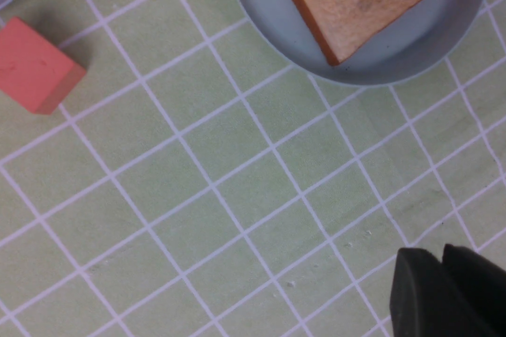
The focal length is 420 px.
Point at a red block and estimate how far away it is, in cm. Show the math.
Location: (25, 65)
Opposite edges: (7, 95), (49, 41)
Apparent size = sqrt((49 - 7)^2 + (95 - 41)^2) = 68 px
Physical size ≈ 3.5 cm
Depth = focal length * physical size / apparent size = 420 * 3.5 / 68 = 21.6 cm
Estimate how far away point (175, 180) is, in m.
0.274
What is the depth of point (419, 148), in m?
0.312
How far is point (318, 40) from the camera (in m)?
0.280
